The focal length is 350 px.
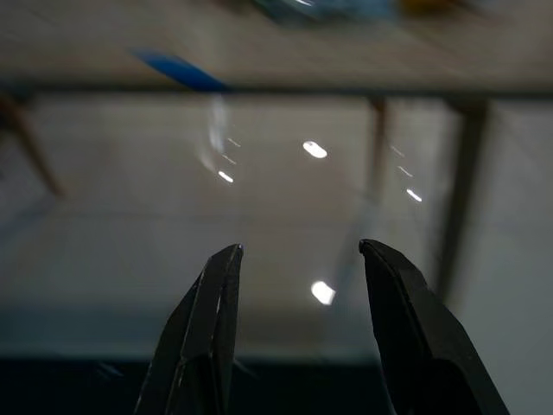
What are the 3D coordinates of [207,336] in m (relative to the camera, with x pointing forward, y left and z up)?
(0.071, 0.014, -0.027)

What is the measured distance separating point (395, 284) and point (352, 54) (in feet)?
0.739

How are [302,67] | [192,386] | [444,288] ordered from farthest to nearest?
[444,288]
[302,67]
[192,386]

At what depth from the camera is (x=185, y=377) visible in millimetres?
64

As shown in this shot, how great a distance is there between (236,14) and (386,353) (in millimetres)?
313

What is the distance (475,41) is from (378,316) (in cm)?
28.2

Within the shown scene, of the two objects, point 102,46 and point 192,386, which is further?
point 102,46

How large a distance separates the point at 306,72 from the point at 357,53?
0.049 metres

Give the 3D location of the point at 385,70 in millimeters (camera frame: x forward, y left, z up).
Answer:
(247, -77, 94)

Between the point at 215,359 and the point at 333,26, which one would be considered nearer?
the point at 215,359

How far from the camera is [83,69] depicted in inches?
9.78

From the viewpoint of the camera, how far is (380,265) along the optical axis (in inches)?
3.57

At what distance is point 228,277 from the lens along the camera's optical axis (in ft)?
0.301

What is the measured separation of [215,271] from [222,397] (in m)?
0.031

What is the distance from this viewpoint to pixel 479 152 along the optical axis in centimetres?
41.3

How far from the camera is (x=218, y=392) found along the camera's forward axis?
0.068m

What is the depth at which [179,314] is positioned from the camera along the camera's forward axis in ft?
0.260

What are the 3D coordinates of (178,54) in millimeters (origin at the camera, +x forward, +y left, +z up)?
(256, 72, 110)

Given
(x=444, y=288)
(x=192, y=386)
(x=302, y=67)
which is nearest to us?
(x=192, y=386)

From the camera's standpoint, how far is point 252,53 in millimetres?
259

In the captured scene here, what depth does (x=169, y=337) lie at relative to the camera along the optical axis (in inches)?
2.84

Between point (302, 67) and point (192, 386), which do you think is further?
point (302, 67)
